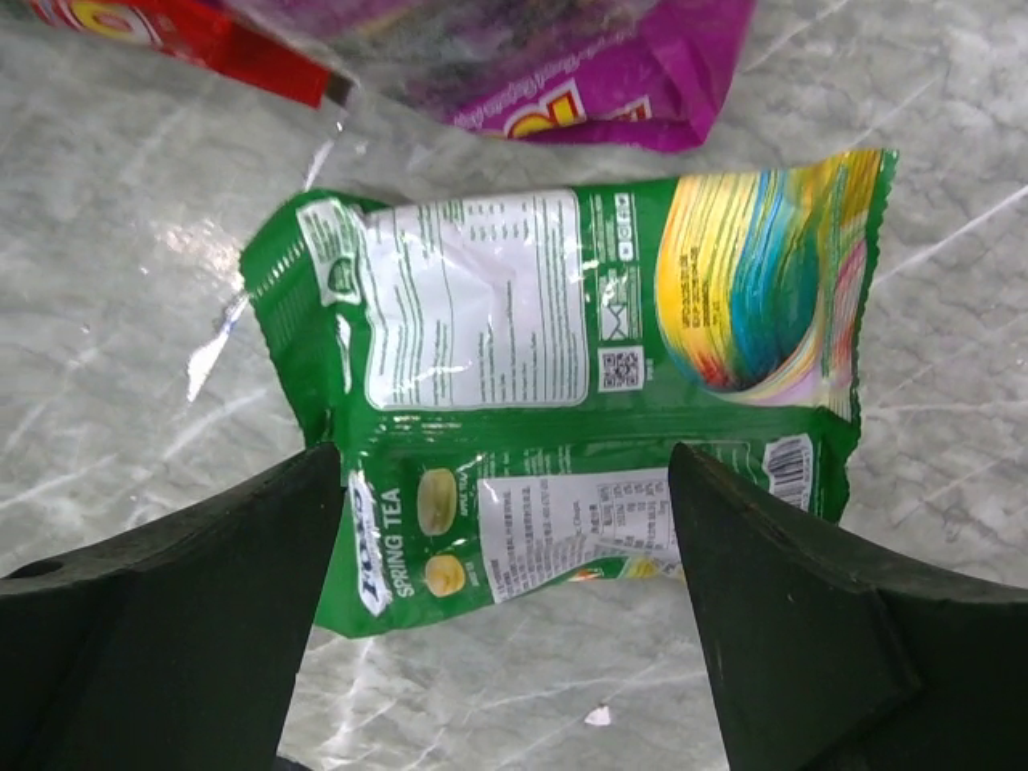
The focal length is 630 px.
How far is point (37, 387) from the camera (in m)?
0.19
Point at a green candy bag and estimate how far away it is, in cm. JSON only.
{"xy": [505, 360], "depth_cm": 16.0}
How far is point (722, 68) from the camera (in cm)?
13.6
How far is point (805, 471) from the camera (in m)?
0.18
